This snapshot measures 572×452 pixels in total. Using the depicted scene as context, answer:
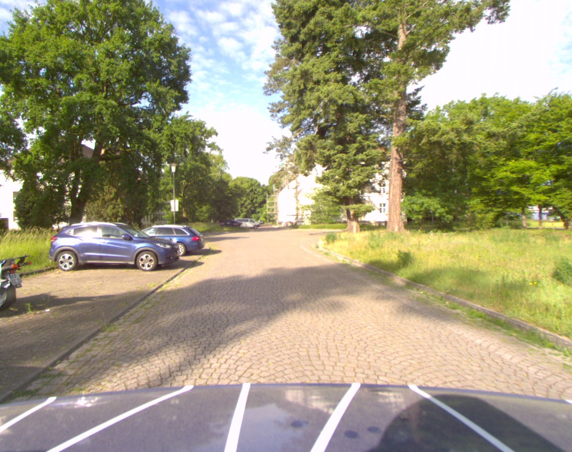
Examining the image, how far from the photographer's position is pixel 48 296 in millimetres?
7068

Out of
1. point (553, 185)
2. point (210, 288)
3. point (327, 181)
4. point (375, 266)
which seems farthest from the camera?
point (553, 185)

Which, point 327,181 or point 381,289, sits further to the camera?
point 327,181

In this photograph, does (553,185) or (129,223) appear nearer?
(553,185)

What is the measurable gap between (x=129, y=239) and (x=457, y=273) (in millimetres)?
9398

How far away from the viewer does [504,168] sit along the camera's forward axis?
28945mm

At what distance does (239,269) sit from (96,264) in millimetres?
4652

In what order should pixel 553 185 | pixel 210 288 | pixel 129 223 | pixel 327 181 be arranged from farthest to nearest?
pixel 129 223 → pixel 553 185 → pixel 327 181 → pixel 210 288

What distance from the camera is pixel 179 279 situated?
9.59 m

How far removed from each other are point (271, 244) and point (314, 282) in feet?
42.4

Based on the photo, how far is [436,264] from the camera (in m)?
9.54

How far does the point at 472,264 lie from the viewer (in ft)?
32.6

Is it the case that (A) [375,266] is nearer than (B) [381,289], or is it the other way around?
(B) [381,289]

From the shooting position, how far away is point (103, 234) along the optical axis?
33.4 feet

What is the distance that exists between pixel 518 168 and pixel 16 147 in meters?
35.0

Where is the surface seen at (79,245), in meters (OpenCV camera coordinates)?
(-6.70, 0.64, 9.73)

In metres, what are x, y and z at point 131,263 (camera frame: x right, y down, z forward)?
(-5.01, 1.19, 9.89)

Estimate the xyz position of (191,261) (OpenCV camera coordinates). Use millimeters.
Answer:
(-4197, 1544, 13714)

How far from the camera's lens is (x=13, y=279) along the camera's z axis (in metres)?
5.04

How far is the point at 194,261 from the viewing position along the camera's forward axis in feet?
44.8

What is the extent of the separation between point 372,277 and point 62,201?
2590cm

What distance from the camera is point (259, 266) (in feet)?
38.2

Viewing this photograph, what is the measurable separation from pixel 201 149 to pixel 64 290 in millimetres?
62222
